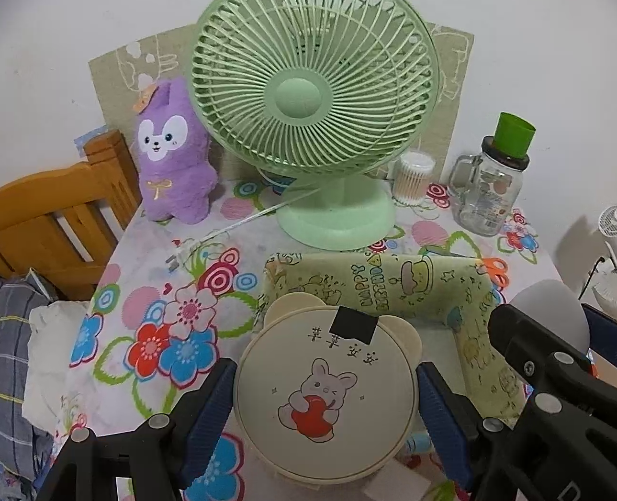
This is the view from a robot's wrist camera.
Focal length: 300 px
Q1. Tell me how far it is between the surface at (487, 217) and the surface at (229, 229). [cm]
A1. 37.4 centimeters

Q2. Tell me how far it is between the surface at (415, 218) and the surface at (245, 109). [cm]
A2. 30.1 centimeters

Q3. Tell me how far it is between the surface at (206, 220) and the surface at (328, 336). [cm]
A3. 36.7 centimeters

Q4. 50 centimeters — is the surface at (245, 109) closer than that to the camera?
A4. Yes

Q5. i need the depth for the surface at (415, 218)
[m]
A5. 0.423 meters

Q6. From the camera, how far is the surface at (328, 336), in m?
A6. 0.116 meters

